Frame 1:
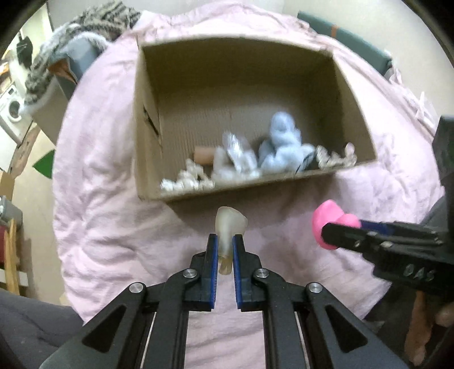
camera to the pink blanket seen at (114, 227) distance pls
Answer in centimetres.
19.1 centimetres.
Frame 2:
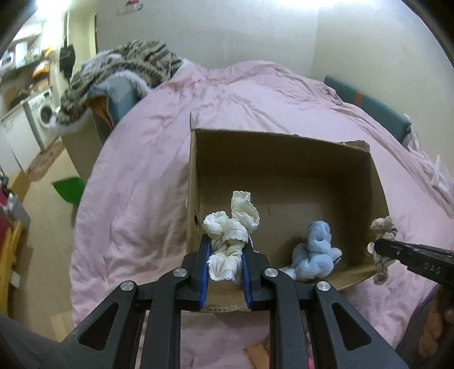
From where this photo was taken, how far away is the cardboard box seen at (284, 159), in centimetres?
24.1 centimetres.
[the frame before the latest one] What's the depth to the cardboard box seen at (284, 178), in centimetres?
14.2 centimetres.
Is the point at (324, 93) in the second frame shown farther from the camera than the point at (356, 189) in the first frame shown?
Yes.
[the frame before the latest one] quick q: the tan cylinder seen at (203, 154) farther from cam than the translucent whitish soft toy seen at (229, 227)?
Yes.
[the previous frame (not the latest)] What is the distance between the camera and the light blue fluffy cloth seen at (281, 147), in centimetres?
19.1 centimetres.
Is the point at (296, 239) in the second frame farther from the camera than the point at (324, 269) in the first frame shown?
Yes.
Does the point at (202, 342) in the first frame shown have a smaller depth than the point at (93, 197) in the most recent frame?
Yes.
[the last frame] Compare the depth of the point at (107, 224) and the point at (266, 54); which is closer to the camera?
The point at (107, 224).
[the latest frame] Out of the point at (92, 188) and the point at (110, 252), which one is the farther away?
The point at (92, 188).
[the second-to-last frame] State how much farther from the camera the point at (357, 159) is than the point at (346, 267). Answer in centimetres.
2.8 centimetres.
